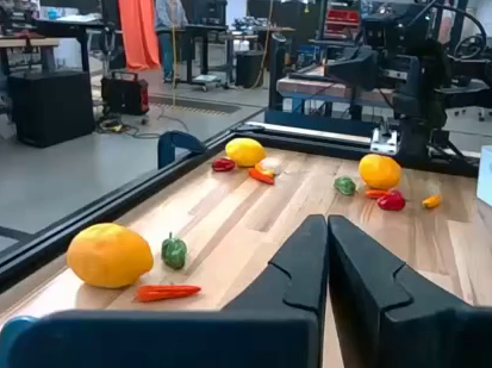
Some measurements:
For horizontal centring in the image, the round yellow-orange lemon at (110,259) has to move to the right.
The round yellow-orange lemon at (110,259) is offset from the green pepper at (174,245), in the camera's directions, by 1.5 in left, 0.0 in down and 2.3 in back.
